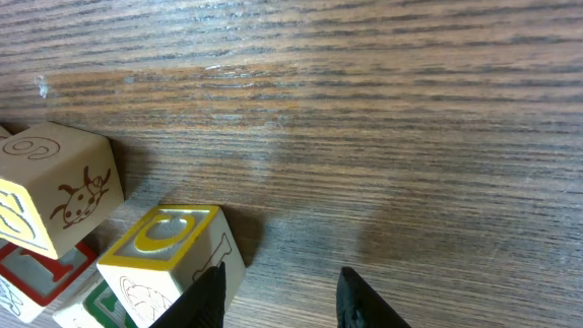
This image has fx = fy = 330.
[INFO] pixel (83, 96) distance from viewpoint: 10 cm
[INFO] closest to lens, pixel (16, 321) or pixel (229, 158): pixel (229, 158)
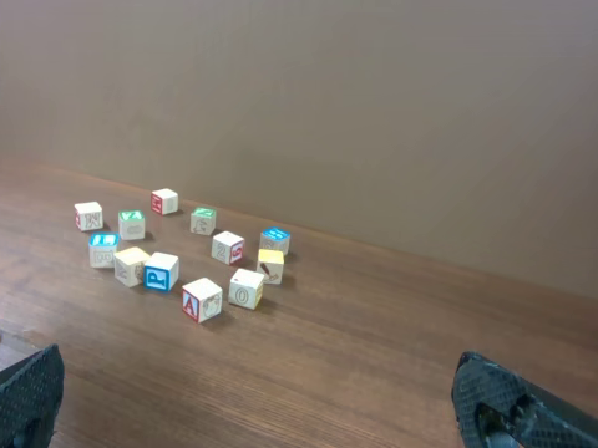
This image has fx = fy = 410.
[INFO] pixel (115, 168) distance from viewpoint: 71 cm
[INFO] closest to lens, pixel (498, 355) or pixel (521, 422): pixel (521, 422)
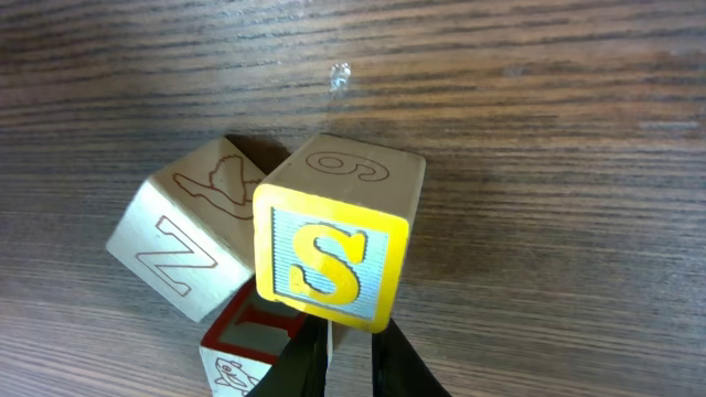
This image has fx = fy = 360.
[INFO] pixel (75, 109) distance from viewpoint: 11 cm
